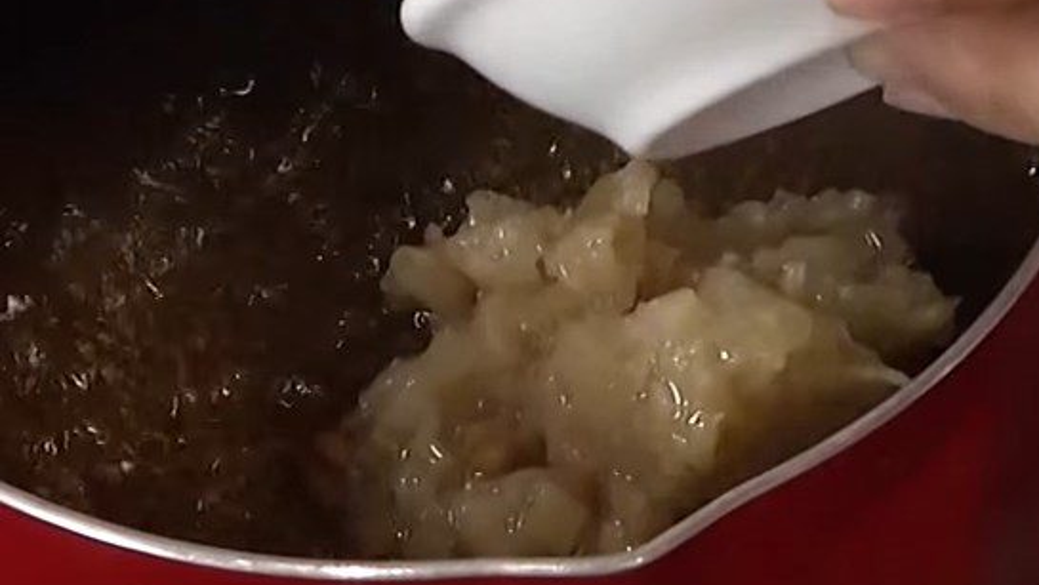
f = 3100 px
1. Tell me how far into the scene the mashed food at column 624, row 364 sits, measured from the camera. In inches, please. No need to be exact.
Roughly 17 inches
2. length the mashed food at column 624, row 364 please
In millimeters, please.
Roughly 86 millimeters
